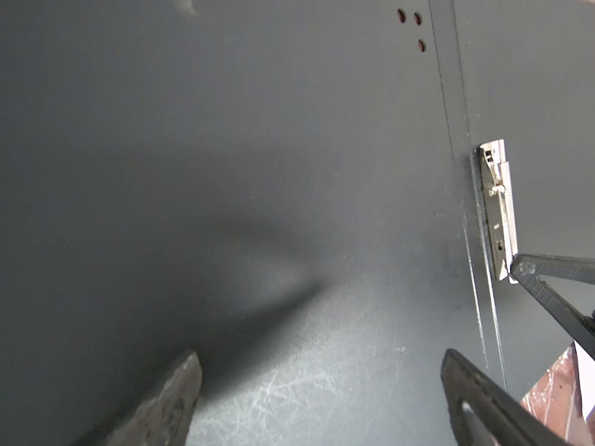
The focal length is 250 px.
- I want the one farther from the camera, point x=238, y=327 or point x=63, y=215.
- point x=238, y=327
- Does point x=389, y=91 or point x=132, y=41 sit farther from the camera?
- point x=389, y=91
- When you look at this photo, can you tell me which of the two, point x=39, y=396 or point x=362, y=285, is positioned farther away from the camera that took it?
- point x=362, y=285
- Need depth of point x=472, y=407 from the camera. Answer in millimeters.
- 70 mm
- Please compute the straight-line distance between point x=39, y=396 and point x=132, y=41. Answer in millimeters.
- 111 mm
